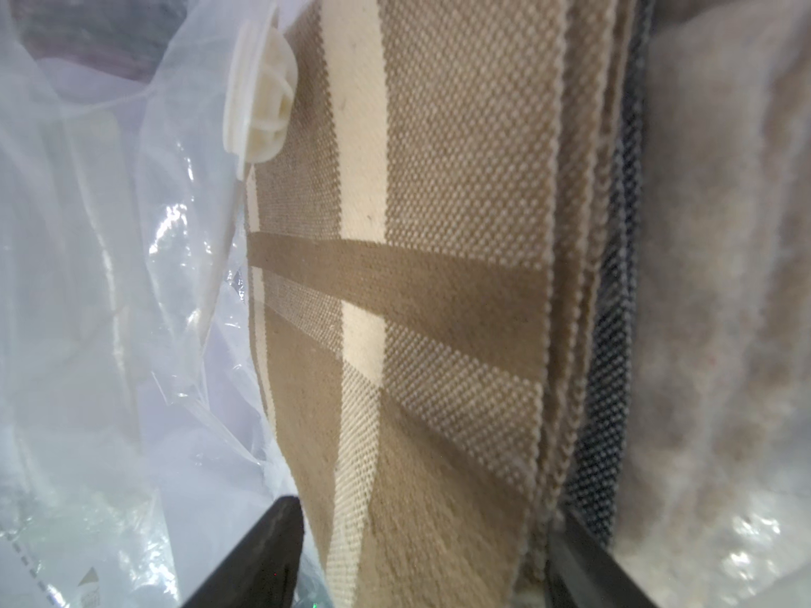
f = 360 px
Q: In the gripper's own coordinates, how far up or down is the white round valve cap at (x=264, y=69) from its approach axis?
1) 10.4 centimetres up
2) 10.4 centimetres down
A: 1)
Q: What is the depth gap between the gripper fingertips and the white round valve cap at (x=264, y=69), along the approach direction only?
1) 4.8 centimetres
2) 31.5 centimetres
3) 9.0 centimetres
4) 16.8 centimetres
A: 3)
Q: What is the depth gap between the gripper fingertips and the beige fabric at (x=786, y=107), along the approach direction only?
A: 0.8 centimetres
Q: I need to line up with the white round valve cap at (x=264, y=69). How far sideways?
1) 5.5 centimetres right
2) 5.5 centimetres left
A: 2)
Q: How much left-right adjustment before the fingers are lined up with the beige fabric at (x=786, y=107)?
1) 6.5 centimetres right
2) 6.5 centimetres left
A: 1)
